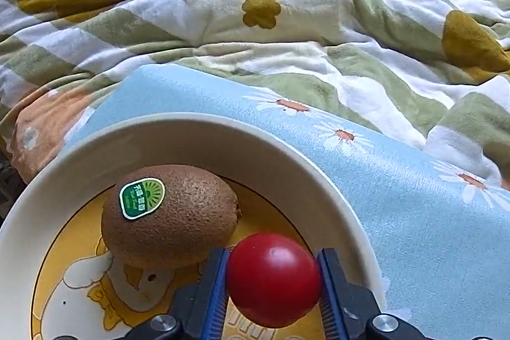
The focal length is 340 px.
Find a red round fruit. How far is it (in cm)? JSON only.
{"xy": [274, 279], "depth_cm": 9.9}
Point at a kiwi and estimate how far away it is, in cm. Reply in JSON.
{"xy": [194, 219], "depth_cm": 13.5}
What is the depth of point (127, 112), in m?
0.222
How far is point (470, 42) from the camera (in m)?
0.425
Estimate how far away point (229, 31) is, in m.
0.526
